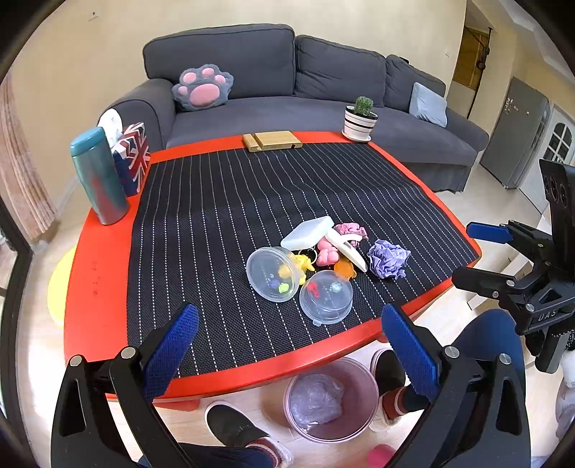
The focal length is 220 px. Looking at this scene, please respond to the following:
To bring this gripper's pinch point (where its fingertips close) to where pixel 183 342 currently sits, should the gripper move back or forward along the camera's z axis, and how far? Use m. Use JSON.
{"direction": "back", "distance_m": 0.043}

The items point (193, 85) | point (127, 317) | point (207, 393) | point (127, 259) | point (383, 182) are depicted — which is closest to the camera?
point (207, 393)

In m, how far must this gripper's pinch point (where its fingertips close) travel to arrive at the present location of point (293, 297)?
0.115

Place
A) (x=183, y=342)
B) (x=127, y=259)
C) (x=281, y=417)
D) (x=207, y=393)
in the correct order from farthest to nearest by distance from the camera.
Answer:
(x=281, y=417), (x=127, y=259), (x=207, y=393), (x=183, y=342)

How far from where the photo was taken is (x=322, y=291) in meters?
0.222

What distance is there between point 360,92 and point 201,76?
0.931 m

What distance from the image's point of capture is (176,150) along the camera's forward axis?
0.453 meters

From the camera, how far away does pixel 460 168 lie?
123.6 centimetres

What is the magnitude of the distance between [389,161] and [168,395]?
0.636m

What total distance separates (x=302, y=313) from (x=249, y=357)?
2.92 inches

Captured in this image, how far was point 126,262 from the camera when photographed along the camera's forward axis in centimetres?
24.4

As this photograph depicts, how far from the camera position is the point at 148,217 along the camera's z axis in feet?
0.975

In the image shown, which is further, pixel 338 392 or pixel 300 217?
pixel 338 392

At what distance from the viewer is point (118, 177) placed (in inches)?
10.83

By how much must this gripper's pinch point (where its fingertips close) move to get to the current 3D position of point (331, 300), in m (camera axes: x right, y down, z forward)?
(0.043, 0.023, 0.086)

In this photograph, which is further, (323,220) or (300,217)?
(300,217)

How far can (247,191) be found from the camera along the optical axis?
0.361 meters

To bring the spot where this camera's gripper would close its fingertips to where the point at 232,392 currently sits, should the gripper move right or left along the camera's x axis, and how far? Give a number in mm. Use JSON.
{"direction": "left", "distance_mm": 57}

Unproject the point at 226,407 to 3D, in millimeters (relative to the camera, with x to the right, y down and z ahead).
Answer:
(-178, 458, 477)

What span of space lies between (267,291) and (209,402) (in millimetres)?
528

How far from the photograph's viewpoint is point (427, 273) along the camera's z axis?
283mm

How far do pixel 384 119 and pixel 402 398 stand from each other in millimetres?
1189

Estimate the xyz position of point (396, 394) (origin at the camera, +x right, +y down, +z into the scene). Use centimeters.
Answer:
(28.3, 39.8, 43.2)

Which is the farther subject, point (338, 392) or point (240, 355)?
point (338, 392)

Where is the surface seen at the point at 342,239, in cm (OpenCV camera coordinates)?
(6.4, -0.5, 26.2)

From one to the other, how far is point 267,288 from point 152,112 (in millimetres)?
632

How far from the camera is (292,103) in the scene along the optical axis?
3.009ft
